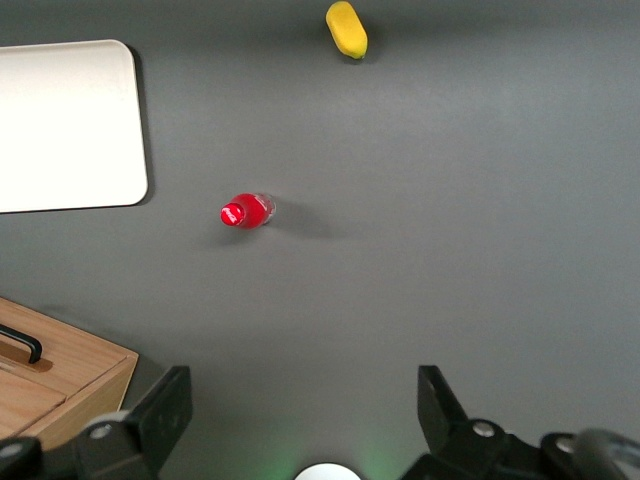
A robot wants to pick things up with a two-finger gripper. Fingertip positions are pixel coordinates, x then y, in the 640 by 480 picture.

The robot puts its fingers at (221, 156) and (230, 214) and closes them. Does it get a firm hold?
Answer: No

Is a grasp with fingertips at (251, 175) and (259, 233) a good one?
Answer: No

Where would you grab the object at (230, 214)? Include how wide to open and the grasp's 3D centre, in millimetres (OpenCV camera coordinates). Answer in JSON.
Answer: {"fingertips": [[236, 192], [247, 236]], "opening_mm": 60, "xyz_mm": [-111, -35, 520]}

